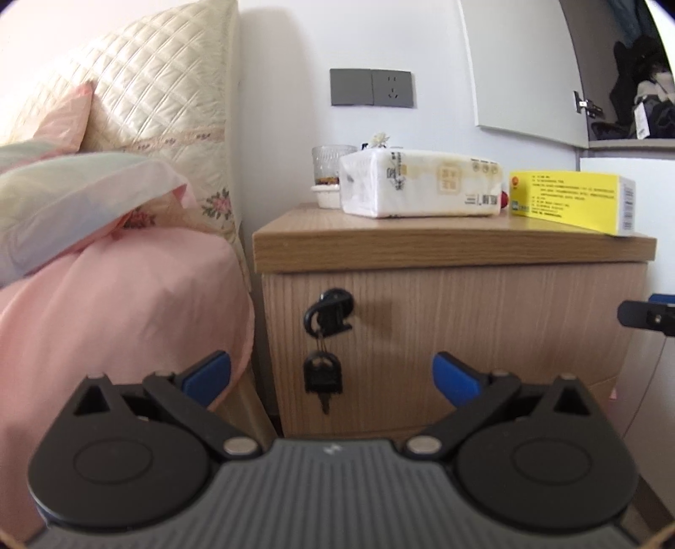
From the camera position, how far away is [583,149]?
0.56 meters

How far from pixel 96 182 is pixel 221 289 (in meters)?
0.20

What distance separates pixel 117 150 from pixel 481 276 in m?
0.58

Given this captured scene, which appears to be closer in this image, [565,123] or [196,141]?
[196,141]

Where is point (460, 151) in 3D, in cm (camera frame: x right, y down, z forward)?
(26.7, -27.8, 59.1)

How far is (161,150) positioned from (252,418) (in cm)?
44.3

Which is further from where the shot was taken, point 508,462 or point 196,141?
point 196,141

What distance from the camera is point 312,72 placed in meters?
0.53

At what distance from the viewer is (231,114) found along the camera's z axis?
1.604ft

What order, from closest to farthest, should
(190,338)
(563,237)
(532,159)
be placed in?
(563,237), (190,338), (532,159)

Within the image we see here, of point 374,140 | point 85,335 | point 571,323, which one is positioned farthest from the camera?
point 374,140

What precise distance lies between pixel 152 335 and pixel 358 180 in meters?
0.21

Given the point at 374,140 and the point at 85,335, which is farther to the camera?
the point at 374,140

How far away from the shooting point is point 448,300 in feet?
0.68

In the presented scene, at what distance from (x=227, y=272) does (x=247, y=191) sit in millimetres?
265

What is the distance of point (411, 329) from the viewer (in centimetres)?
21.3

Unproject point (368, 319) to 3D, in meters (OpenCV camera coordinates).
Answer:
(0.022, 0.026, 0.209)

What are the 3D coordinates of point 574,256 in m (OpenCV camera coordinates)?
(0.190, -0.020, 0.194)

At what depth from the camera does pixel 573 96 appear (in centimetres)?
51.2

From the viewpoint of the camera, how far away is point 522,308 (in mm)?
213

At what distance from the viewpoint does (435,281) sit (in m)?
0.20

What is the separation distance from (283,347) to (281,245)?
7.3 centimetres

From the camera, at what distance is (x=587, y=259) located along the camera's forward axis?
19.6cm
